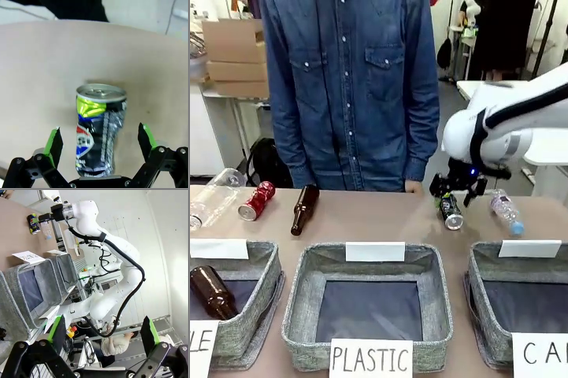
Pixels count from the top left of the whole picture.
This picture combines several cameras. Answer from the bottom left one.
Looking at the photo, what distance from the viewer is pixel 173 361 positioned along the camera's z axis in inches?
3.16

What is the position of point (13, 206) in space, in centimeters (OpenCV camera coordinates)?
(-42.7, -41.5, 58.6)

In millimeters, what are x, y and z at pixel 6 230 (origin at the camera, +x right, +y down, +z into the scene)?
(-385, -239, 513)

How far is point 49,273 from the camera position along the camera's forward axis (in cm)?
69.6

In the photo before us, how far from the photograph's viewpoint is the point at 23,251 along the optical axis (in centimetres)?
61.4

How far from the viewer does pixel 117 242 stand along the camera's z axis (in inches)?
25.30

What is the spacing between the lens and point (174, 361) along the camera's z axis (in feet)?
0.263

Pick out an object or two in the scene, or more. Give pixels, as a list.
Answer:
- dark can (34, 223)

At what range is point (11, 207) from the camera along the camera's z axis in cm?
57.0

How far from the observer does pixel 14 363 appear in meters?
0.070

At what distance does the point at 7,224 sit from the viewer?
524 millimetres
